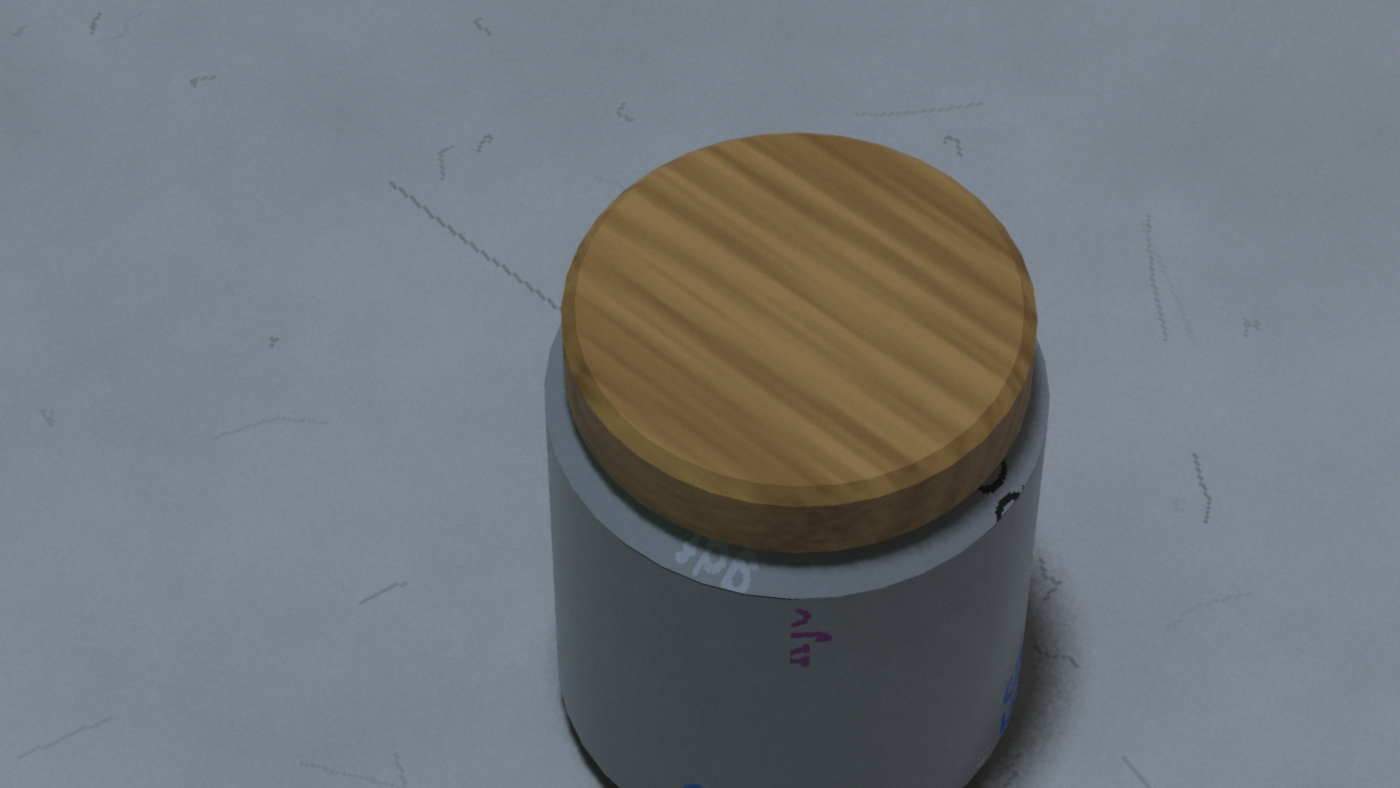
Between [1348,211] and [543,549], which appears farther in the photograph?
[1348,211]

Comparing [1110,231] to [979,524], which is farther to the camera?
[1110,231]

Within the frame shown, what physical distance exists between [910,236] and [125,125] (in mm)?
192

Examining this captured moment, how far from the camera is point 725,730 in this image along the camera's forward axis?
605 millimetres

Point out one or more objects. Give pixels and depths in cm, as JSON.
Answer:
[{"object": "jar", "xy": [794, 471], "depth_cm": 56.4}]

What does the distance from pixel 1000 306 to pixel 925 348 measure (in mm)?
13

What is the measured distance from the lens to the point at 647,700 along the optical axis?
60.9 cm

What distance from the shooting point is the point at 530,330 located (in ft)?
2.293

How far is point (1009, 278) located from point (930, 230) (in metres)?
0.014

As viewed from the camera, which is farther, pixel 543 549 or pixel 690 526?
pixel 543 549

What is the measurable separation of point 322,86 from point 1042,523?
6.15 inches

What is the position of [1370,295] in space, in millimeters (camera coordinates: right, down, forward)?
(115, -17, 703)

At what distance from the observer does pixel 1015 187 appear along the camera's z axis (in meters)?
0.718

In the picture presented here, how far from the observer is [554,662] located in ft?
2.159

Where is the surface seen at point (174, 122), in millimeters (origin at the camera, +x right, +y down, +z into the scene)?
(-93, -48, 727)

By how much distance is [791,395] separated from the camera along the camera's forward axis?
1.875ft

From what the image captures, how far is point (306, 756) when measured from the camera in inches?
25.49

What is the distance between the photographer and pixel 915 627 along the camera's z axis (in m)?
0.588
